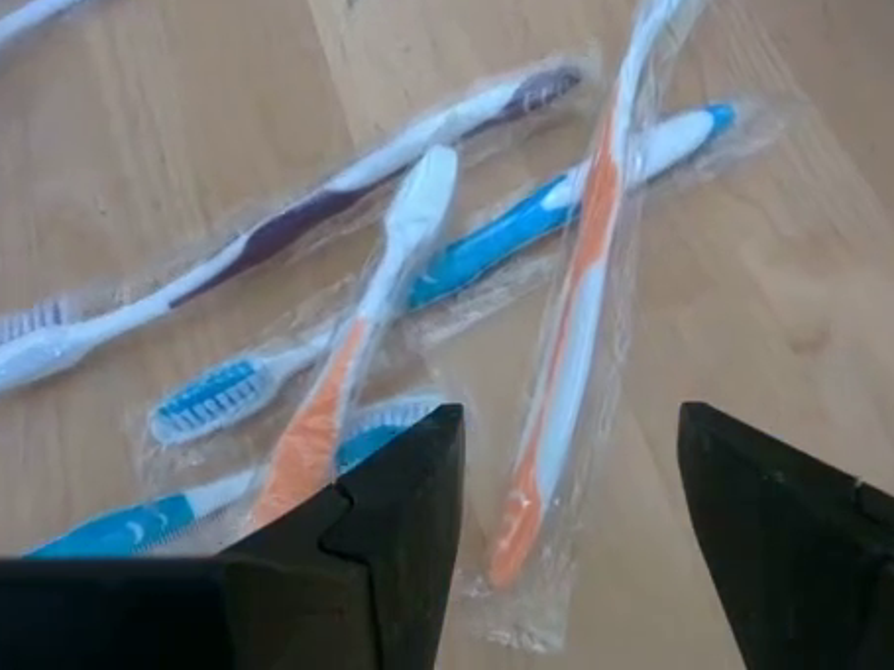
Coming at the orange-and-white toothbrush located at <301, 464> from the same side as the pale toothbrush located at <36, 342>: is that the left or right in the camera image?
left

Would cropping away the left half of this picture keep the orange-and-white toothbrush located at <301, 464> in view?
no

